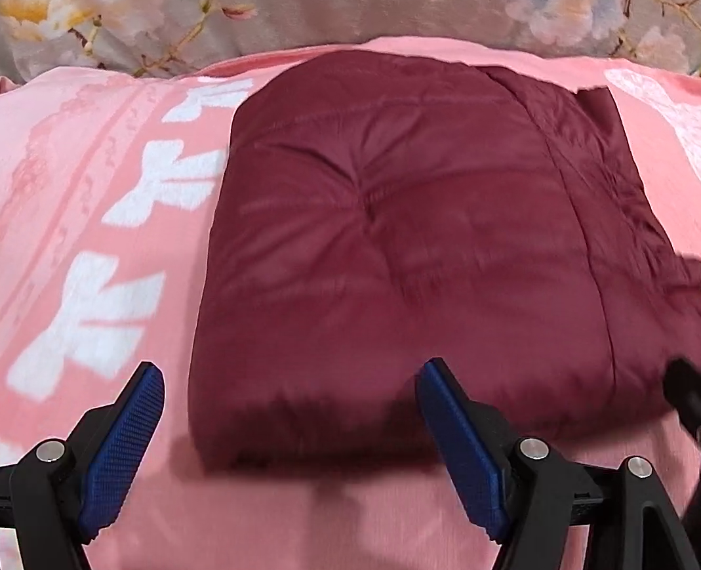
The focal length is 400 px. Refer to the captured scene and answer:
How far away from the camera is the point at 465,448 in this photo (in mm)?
84

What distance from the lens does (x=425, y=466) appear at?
0.16 m

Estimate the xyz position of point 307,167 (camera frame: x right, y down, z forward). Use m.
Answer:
(-0.020, -0.058, 0.193)

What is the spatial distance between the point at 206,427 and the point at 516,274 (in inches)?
4.85

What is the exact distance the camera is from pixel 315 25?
42.4 centimetres

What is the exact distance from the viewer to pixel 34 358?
192 millimetres

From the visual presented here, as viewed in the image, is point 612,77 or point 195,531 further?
point 612,77

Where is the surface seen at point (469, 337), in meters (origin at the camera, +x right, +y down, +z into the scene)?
(0.040, 0.018, 0.131)

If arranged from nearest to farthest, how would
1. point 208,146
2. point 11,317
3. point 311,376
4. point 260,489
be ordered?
point 311,376
point 260,489
point 11,317
point 208,146

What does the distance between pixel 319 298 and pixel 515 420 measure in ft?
0.27

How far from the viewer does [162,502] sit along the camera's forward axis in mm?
146

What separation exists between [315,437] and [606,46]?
2.102 feet

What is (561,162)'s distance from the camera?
0.596 feet

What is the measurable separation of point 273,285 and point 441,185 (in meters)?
0.09

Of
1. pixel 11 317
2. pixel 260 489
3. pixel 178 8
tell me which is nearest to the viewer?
pixel 260 489

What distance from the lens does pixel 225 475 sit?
0.514ft

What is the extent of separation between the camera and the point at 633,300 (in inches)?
5.40

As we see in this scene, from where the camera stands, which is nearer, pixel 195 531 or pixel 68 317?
pixel 195 531

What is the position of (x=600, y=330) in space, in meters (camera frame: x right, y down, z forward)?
(0.094, 0.018, 0.129)

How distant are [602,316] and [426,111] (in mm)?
138

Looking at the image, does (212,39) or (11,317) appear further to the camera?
(212,39)

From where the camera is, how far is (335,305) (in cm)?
14.4

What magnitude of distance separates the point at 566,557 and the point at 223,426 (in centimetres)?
14.8
